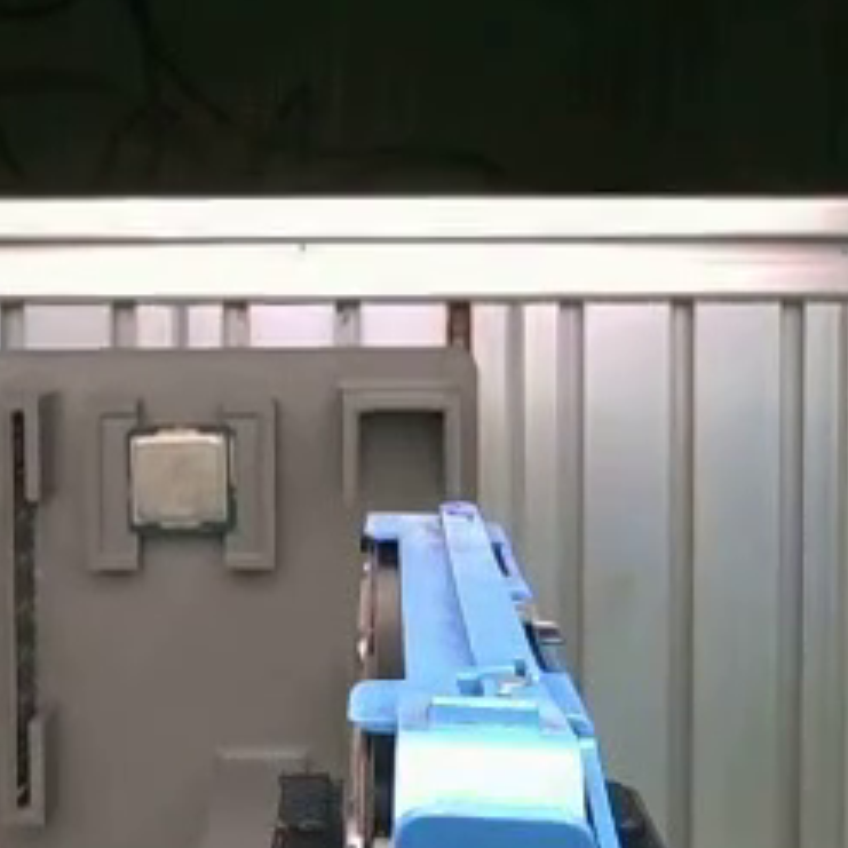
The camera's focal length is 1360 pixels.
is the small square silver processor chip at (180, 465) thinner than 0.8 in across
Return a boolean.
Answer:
False
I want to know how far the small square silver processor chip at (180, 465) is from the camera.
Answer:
0.465 m.
